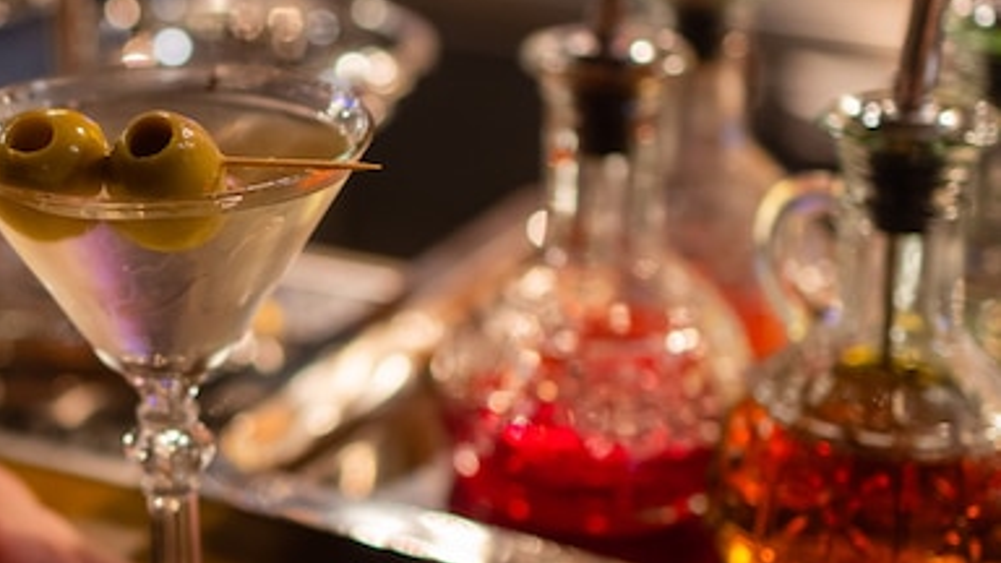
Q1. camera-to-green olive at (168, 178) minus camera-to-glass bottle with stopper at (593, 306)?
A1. -6.0 inches

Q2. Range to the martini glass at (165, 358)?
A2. 26.8 inches

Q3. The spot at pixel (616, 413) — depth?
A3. 30.4 inches

